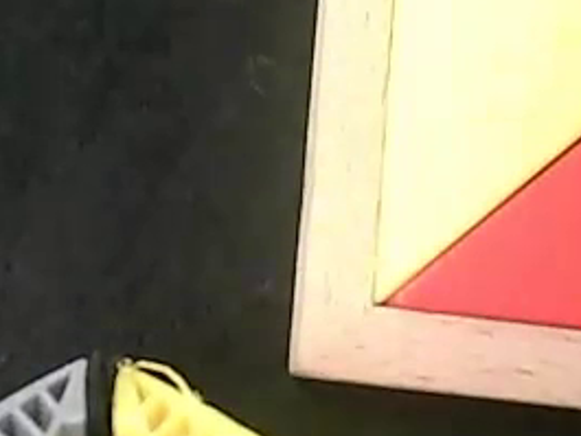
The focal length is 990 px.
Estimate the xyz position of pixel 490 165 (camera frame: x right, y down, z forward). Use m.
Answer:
(0.027, -0.007, 0.141)

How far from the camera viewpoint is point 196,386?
13.6 centimetres

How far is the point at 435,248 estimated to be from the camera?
0.139m

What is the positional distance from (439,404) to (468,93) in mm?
43

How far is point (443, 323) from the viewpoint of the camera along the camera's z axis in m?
0.138

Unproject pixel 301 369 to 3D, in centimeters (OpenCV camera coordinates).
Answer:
(0.1, 2.0, 13.6)

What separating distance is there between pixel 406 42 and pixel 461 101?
11 millimetres

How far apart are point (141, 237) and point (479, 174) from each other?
47 millimetres

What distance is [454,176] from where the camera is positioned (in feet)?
0.461

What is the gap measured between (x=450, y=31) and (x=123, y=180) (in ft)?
0.163

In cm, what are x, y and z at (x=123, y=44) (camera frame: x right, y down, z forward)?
(-2.4, -2.5, 14.0)

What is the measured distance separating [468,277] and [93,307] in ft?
0.167

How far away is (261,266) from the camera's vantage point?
139 mm

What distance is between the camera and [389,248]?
138 millimetres

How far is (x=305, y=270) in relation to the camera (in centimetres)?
13.7

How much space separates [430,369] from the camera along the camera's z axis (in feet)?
0.451

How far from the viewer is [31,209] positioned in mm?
136

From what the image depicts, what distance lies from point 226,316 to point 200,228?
13 millimetres
